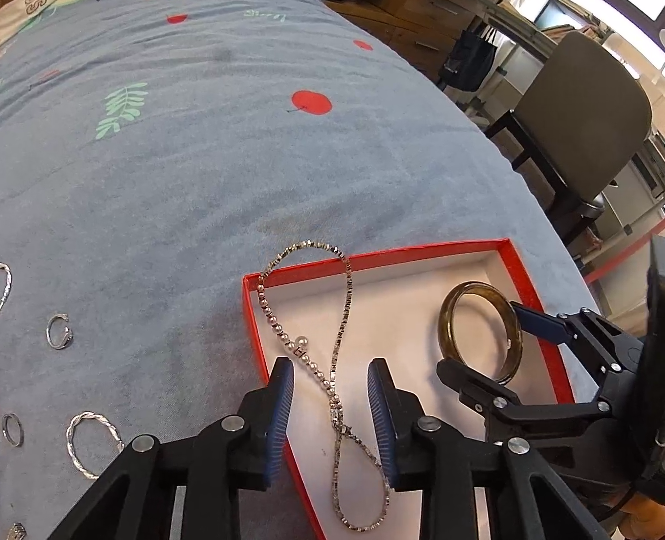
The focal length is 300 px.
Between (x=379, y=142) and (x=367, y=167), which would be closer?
(x=367, y=167)

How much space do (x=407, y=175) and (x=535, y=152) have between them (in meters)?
0.805

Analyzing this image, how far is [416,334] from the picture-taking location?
193mm

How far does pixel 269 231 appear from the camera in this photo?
0.196m

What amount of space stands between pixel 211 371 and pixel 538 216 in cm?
42.2

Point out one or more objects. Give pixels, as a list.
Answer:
- chair [583, 118]
- chain necklace [335, 402]

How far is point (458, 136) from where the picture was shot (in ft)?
1.159

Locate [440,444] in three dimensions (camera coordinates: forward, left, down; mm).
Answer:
(65, -28, 45)

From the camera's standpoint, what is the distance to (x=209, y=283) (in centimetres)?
16.6

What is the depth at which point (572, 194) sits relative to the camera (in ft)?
2.237

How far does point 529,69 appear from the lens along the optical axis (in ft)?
3.561

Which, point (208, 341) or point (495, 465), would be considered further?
point (208, 341)

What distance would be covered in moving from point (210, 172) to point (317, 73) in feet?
0.768

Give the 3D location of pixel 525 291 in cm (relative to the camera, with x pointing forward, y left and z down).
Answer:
(20.2, -15.2, 1.4)

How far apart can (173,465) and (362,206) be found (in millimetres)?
208

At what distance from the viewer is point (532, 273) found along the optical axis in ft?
0.844

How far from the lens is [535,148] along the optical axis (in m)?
0.744
